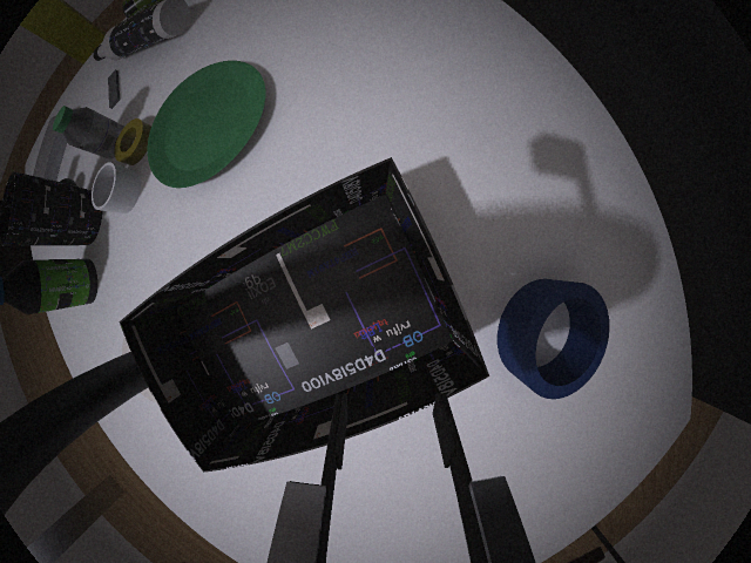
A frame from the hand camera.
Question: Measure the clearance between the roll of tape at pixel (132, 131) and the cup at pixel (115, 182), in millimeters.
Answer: 7 mm

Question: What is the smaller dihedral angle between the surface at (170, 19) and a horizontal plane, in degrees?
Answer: 90°

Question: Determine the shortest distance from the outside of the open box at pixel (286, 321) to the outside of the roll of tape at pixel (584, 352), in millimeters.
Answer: 41 mm

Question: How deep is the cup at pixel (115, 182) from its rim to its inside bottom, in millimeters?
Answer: 38 mm

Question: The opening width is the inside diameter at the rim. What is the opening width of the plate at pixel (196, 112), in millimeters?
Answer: 150 mm

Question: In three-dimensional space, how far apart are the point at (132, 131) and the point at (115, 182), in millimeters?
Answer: 88 mm

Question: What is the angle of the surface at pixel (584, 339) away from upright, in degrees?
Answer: 0°

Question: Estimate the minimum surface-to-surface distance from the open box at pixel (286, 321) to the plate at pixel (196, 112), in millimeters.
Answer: 88 mm

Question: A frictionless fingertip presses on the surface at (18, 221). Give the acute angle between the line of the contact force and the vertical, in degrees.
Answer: 90°

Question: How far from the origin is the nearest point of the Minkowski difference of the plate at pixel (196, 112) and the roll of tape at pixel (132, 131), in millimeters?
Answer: 7 mm

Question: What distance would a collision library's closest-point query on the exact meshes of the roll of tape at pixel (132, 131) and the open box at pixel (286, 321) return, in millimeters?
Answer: 186 mm

